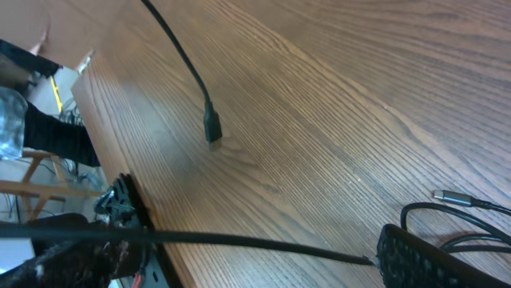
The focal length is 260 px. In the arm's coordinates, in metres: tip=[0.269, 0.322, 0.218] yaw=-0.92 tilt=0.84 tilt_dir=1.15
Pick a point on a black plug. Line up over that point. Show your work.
Black plug: pixel (211, 118)
Where the gripper would land: (349, 224)
Gap right in the picture ≈ -0.200 m
Gap up in the picture ≈ 0.162 m
Picture right, in the arm's axes = (cos(yaw), sin(yaw)) = (cos(-0.92), sin(-0.92)) = (0.606, -0.796)
Picture up, in the arm's axes = (-sin(yaw), cos(yaw)) = (0.796, 0.606)
Move = gap right * picture right + gap up * picture up = -0.200 * (0.606, -0.796) + 0.162 * (0.796, 0.606) = (0.008, 0.257) m
Goal = tip + move = (0.269, 0.322) + (0.008, 0.257) = (0.277, 0.579) m
Length of the move = sqrt(0.008^2 + 0.257^2) = 0.257 m
Lined up to begin with (within 0.02 m)? 0.257 >= 0.02, so no
